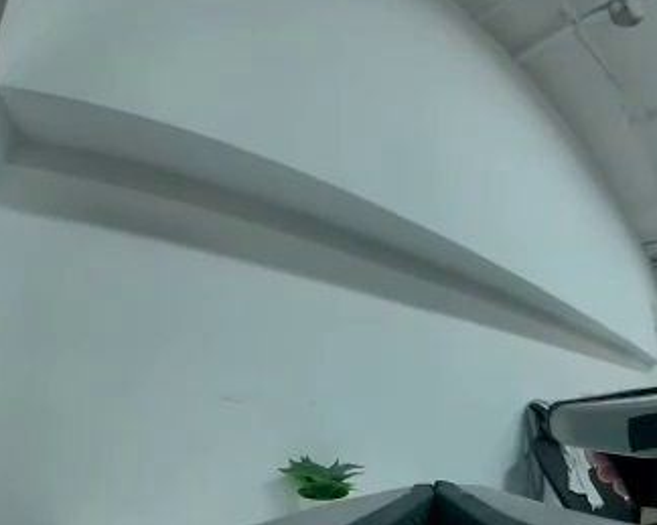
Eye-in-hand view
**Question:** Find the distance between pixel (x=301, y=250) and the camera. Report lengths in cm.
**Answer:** Approx. 77.0 cm.

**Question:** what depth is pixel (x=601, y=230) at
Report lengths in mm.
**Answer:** Approx. 1656 mm.

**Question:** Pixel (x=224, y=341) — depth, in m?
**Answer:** Approx. 0.627 m.

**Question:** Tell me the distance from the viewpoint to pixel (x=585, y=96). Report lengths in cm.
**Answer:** Approx. 165.5 cm.

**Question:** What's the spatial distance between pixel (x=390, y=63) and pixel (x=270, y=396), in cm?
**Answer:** Approx. 98.9 cm.

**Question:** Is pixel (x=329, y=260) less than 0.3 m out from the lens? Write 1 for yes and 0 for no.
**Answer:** 0

